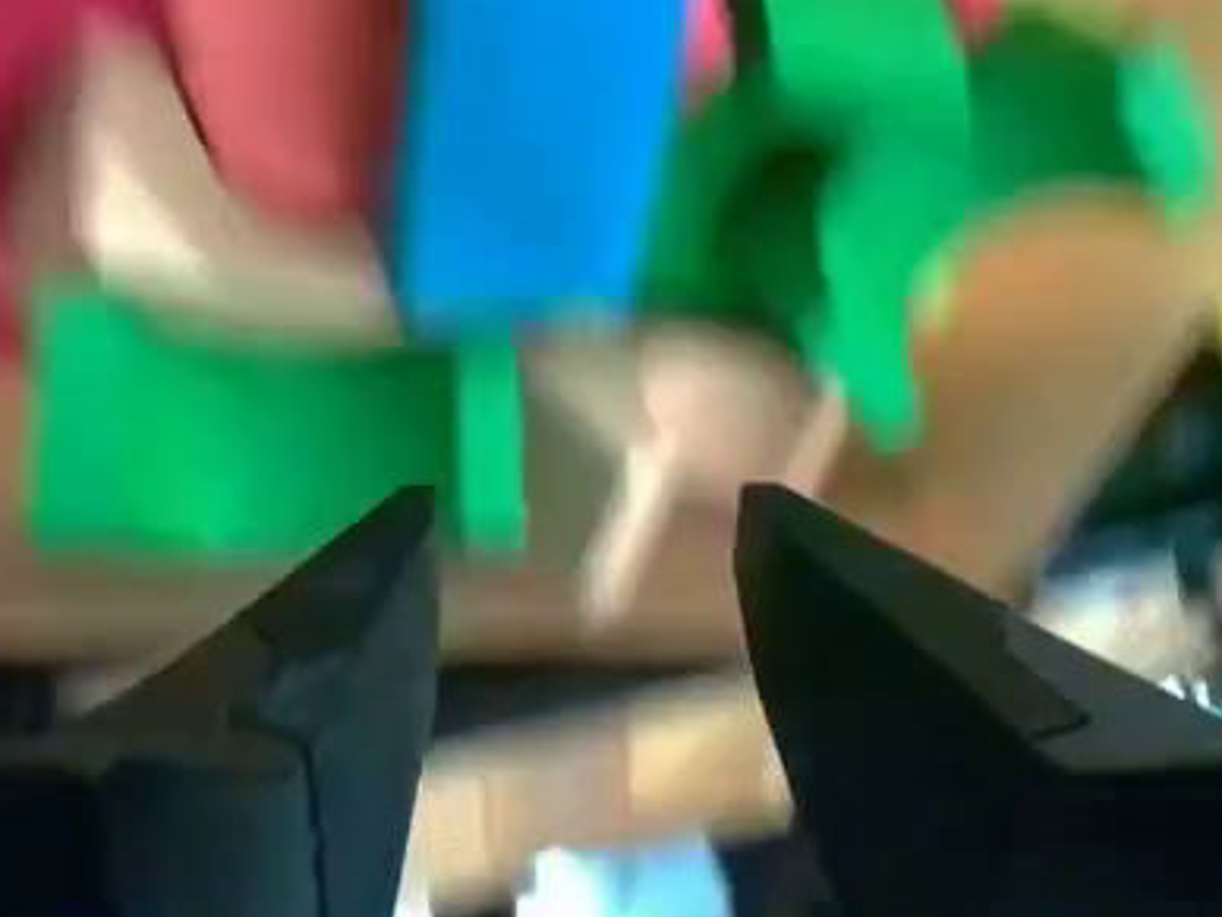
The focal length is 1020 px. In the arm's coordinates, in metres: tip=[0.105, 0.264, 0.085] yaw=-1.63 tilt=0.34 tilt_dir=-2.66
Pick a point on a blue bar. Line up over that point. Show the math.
Blue bar: at (559, 26)
Spot straight below the gripper: (543, 359)
Error right in the picture ≈ -0.001 m
Error up in the picture ≈ 0.045 m
Picture right, in the arm's axes = (cos(yaw), sin(yaw)) = (cos(-1.63), sin(-1.63)) = (-0.059, -0.998)
Picture up, in the arm's axes = (-sin(yaw), cos(yaw)) = (0.998, -0.059)
Move = error right * picture right + error up * picture up = -0.001 * (-0.059, -0.998) + 0.045 * (0.998, -0.059) = (0.045, -0.002) m
New position = tip + move = (0.105, 0.264) + (0.045, -0.002) = (0.150, 0.262) m
Distance to move = sqrt(0.045^2 + (-0.002)^2) = 0.045 m
Lined up before moving (within 0.02 m)? 0.045 >= 0.02, so no
